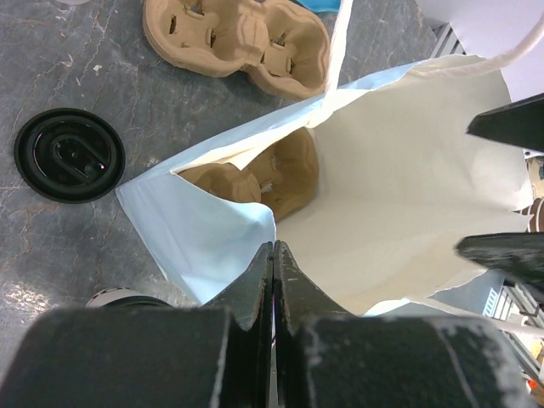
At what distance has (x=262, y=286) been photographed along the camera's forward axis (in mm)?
92

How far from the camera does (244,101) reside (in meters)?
0.414

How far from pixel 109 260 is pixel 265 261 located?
275 millimetres

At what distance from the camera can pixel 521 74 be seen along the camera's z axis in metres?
0.649

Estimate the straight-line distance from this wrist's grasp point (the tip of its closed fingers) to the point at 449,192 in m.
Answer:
0.188

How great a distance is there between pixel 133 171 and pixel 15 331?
17.6 cm

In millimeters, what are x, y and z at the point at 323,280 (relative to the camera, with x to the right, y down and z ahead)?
(35, 57, 250)

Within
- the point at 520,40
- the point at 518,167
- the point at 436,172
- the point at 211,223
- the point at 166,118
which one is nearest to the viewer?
the point at 211,223

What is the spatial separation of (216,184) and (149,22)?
15.9 cm

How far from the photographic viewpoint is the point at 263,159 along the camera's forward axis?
0.401 metres

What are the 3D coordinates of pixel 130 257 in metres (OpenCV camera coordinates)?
(-0.151, 0.055, 0.343)

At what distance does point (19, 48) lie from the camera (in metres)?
0.293

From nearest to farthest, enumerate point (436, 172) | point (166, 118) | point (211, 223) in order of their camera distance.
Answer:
point (211, 223), point (436, 172), point (166, 118)

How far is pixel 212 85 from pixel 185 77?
3.3 centimetres

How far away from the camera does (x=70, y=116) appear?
30.0 cm

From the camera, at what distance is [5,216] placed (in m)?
0.288

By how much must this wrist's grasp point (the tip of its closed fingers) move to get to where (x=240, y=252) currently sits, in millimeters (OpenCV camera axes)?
(-15, 3, 5)

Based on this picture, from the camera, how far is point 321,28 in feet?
1.322

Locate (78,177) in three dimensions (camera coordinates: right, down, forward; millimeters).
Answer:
(-180, -25, 300)

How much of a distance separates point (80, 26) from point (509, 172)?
394 mm

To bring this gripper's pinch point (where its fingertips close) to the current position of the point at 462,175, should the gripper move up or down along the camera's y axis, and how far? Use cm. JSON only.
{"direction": "up", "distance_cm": 4.2}

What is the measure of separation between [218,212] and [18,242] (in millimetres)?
254

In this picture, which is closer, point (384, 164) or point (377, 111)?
point (377, 111)

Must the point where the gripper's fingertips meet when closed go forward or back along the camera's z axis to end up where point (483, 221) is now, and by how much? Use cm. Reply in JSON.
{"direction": "forward", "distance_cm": 9.1}

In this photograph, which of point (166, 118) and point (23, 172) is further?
point (166, 118)

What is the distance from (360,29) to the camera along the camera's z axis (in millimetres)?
525

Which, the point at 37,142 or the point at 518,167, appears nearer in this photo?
the point at 518,167
